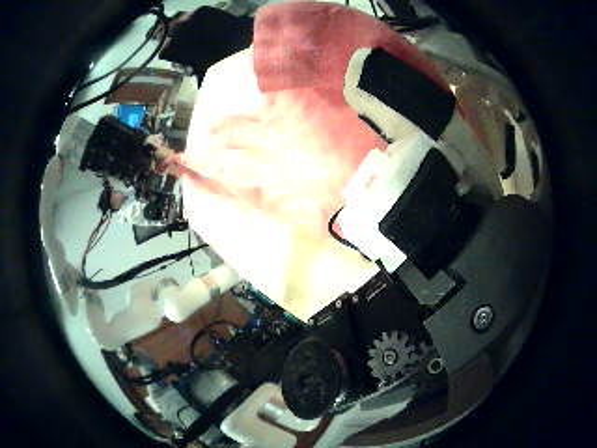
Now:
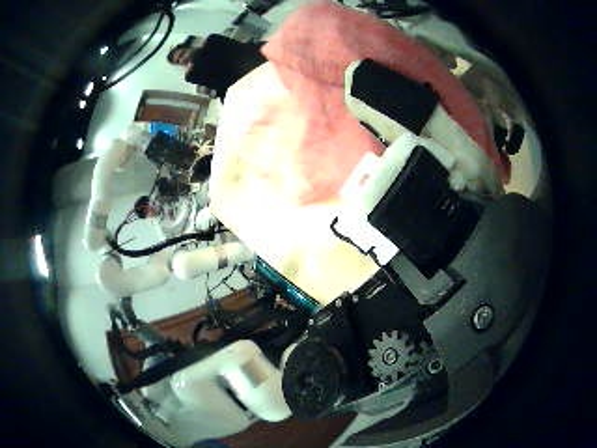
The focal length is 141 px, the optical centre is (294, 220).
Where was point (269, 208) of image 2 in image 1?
[268, 246]
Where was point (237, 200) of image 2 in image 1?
[222, 222]
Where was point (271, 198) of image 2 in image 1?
[271, 237]
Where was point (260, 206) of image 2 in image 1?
[255, 240]
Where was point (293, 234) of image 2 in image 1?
[300, 280]
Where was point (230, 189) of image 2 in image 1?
[210, 205]
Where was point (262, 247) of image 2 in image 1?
[258, 280]
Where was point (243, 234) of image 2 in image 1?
[232, 260]
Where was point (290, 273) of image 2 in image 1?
[293, 309]
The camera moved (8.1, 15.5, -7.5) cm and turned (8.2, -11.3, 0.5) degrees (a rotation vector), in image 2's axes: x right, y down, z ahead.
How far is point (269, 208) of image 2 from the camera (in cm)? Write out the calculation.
Same point in image 1: (268, 246)
Lens distortion: small
With the camera's turn undone = (268, 246) rotated by (-8.2, 11.3, -0.5) degrees = (296, 267)
Shift in y = 267 - 208 = 59 px
Pixels from centre = 267 - 220 = 47 px
Depth = (focal length * move down - pixels from centre * move ahead) / shift = (141 * 15.5 - 47 * (-7.5)) / 59 = (2185.5 - (-352.5)) / 59 = 2538 / 59 = 43.0 cm
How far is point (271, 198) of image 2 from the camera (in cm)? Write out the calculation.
Same point in image 1: (271, 237)
Lens distortion: small
With the camera's turn undone = (271, 237) rotated by (-8.2, 11.3, -0.5) degrees = (299, 258)
Shift in y = 258 - 198 = 60 px
Pixels from centre = 258 - 220 = 38 px
Depth = (focal length * move down - pixels from centre * move ahead) / shift = (141 * 15.5 - 38 * (-7.5)) / 60 = (2185.5 - (-285)) / 60 = 2470.5 / 60 = 41.2 cm
